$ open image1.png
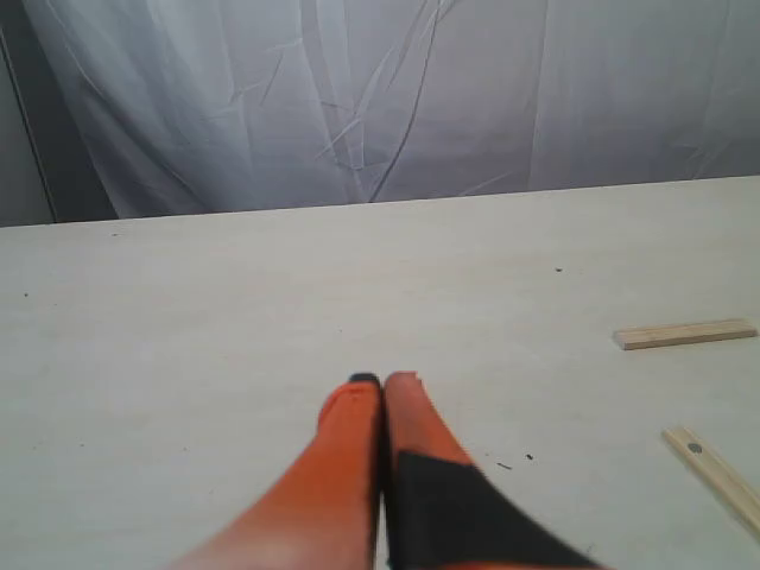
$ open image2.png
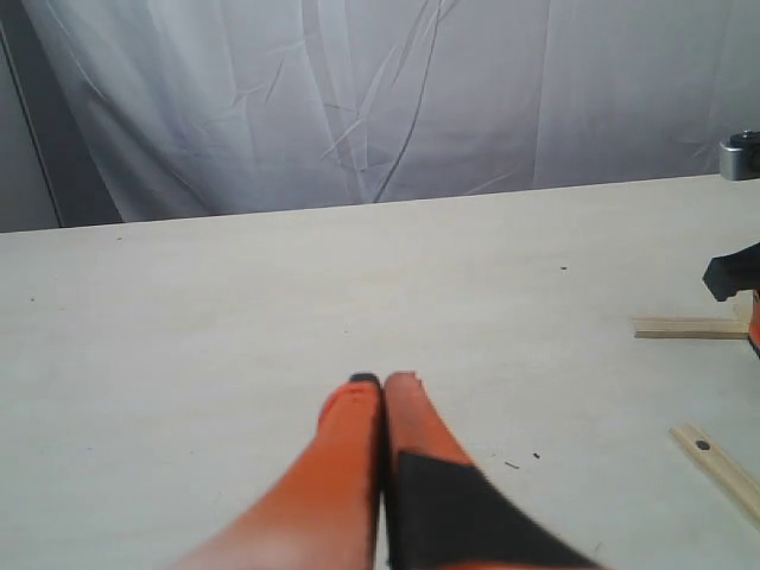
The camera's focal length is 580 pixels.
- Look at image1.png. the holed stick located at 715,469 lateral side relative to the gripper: Right.
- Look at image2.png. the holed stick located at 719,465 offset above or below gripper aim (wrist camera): Down by 16.0 cm.
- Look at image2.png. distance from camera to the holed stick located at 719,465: 34.2 cm.
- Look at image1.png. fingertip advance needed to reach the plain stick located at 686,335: 30.4 cm.
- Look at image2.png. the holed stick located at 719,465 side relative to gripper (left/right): Right.
